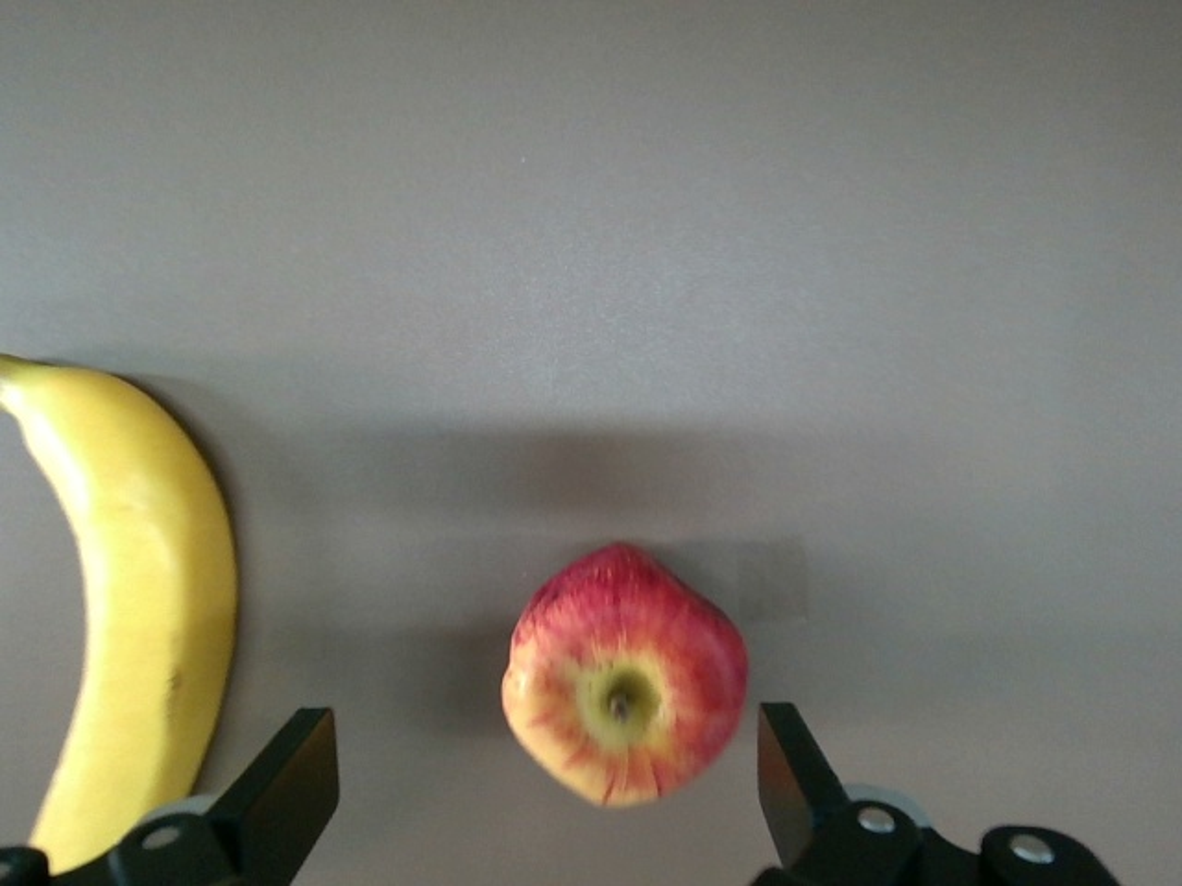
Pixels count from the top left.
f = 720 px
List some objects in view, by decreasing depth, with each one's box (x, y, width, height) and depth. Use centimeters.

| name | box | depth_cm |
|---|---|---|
| yellow banana | [0, 354, 236, 517] | 21.8 |
| red apple | [502, 543, 246, 264] | 19.7 |

